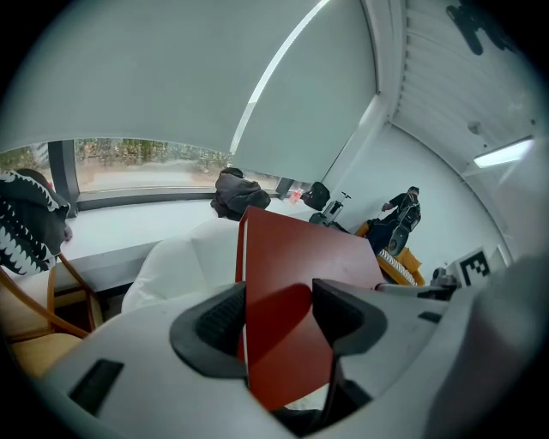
(1) Depth to the surface at column 324, row 123, please.
A) 161 cm B) 101 cm
Solution: B)
(2) Of the surface at column 290, row 197 and the book seen at column 288, row 267, which sits deeper in the scene?
A) the book seen at column 288, row 267 B) the surface at column 290, row 197
Solution: B)
(3) How far away from the viewer does the surface at column 209, row 110 sit?
A) 43 cm B) 25 cm
Solution: A)
(4) How far from the camera would you say the surface at column 374, row 191 is?
A) 225 cm B) 360 cm C) 141 cm
Solution: A)
(5) From the camera, how far is the surface at column 280, row 112?
A) 36 cm B) 66 cm
Solution: B)
(6) How long would a straight line from the book seen at column 288, row 267 to the surface at column 374, row 191 be?
A) 300 cm B) 180 cm
Solution: A)
(7) Where along the depth axis is the surface at column 302, row 267, counting from the camera?
A) 5 cm B) 3 cm C) 1 cm D) 10 cm
Solution: D)
(8) What is the distance between the camera and the surface at column 312, row 267?
A) 20 cm B) 11 cm
Solution: B)
